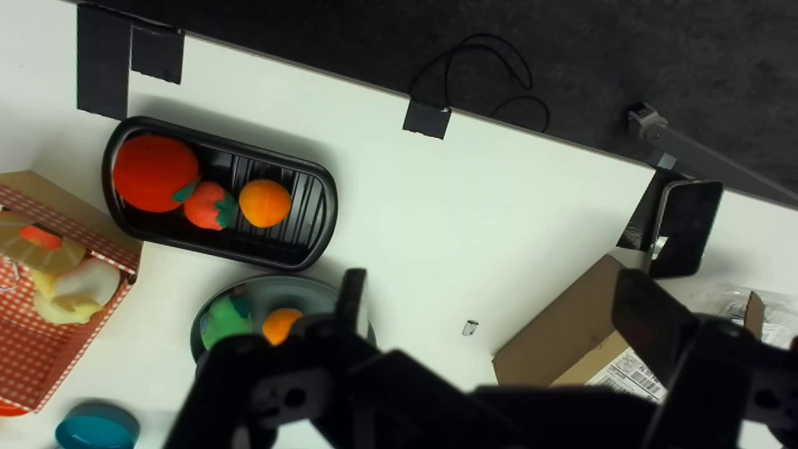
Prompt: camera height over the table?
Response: 20.2 in

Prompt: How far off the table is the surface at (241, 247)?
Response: 0.9 in

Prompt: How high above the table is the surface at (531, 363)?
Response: 2.9 in

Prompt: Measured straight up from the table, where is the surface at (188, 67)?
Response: 0.0 in

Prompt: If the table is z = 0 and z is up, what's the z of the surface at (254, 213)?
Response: 1.6 in

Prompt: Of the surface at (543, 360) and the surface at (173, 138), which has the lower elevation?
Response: the surface at (173, 138)

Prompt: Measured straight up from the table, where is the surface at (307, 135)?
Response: 0.0 in

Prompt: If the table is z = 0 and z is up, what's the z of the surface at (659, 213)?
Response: 0.8 in

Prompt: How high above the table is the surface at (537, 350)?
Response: 2.4 in

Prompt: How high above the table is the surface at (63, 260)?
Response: 4.7 in

